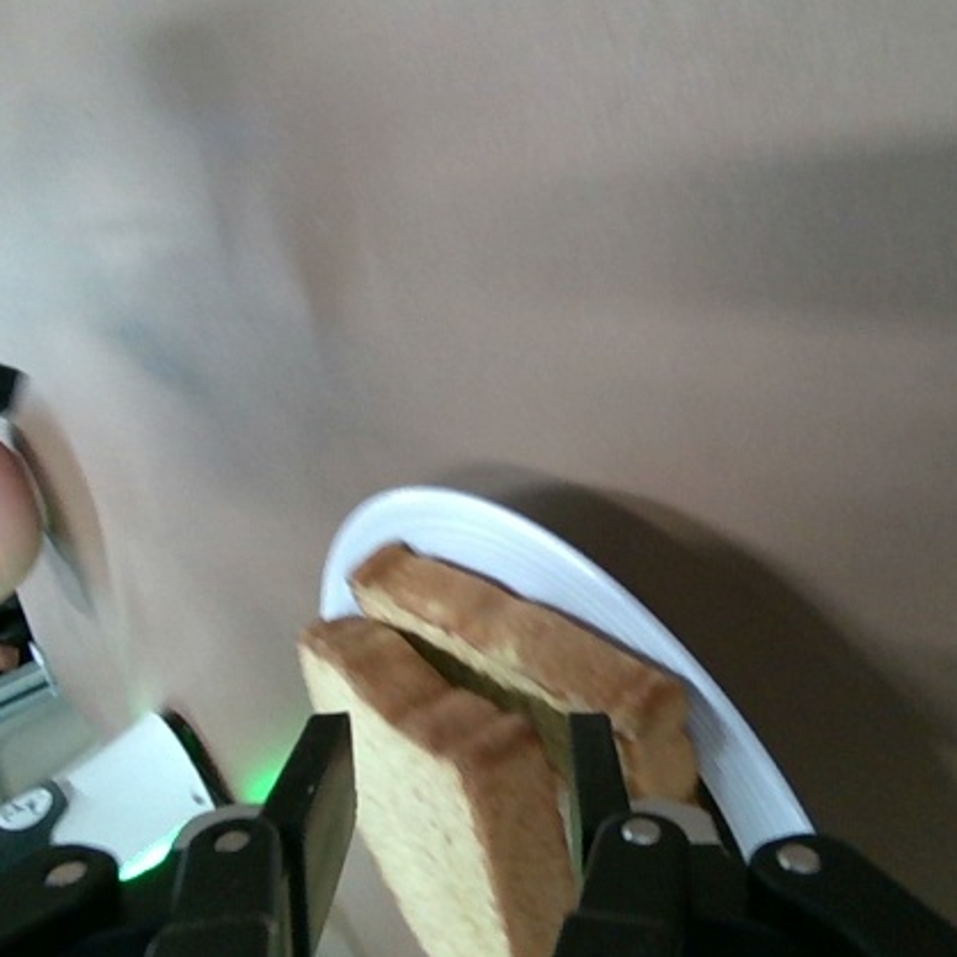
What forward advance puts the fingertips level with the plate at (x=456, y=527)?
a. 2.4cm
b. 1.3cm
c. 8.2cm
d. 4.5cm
c
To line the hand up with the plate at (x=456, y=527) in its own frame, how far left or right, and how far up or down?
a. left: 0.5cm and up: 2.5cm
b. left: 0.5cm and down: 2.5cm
a
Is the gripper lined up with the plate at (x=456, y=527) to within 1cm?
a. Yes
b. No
b
